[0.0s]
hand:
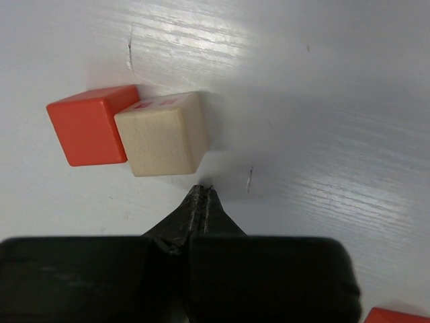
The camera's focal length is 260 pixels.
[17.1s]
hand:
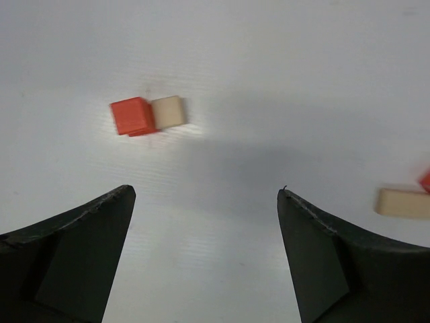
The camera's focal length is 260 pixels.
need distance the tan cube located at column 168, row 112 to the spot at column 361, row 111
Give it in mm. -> 216
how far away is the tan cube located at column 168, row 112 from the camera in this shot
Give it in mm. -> 266
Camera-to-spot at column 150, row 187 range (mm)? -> 307
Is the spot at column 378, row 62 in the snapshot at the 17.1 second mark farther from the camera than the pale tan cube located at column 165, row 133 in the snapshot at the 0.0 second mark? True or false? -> True.
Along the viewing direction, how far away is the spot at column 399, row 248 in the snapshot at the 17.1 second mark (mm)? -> 64
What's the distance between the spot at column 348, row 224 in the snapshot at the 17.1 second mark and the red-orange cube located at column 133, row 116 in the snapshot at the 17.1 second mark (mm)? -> 198
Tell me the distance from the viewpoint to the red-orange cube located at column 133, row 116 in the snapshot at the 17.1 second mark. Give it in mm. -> 237
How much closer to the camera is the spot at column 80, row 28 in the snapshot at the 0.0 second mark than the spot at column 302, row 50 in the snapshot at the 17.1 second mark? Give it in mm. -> 166
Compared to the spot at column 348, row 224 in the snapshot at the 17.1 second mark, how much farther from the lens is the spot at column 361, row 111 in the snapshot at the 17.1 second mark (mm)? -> 205
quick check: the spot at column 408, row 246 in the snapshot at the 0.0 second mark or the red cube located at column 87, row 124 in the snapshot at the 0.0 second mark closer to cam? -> red cube located at column 87, row 124 in the snapshot at the 0.0 second mark
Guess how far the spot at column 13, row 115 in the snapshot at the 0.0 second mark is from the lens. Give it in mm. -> 150
